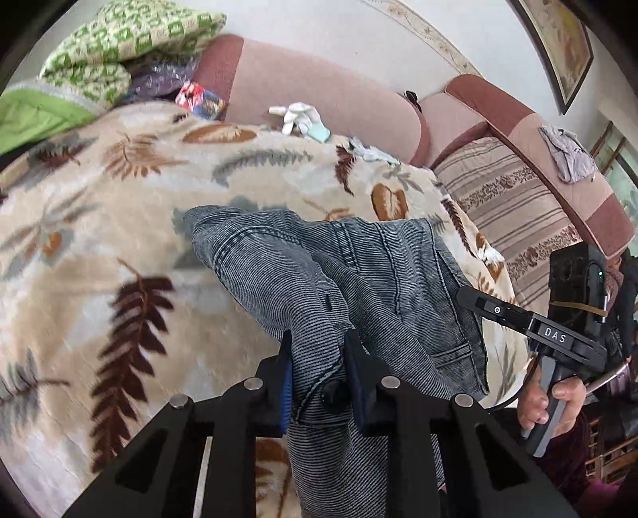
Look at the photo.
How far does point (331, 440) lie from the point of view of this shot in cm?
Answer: Somewhere near 9.1 cm.
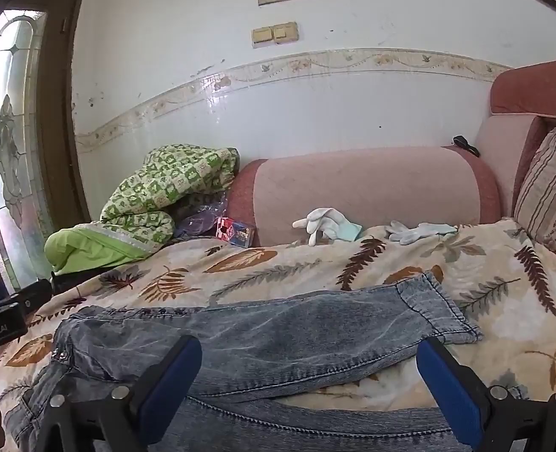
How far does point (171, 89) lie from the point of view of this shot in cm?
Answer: Somewhere near 93.3 cm.
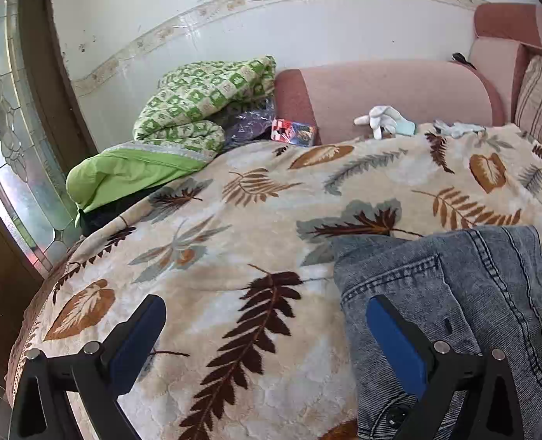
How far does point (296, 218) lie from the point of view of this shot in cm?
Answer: Somewhere near 33.0 cm.
